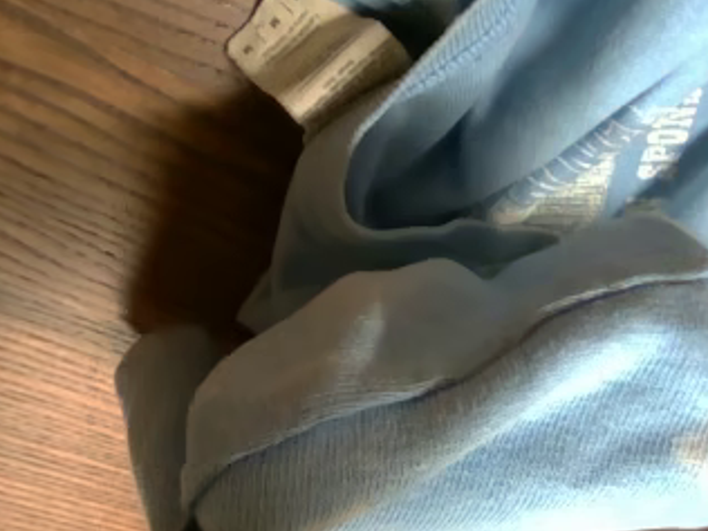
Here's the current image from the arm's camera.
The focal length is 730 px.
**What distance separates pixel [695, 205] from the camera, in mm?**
238 millimetres

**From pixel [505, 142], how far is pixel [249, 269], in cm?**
7.7 centimetres

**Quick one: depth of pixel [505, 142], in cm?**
18.3 centimetres

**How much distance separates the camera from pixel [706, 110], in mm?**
225 millimetres

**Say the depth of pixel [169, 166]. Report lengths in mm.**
188 millimetres

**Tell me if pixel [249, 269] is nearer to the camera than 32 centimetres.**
yes

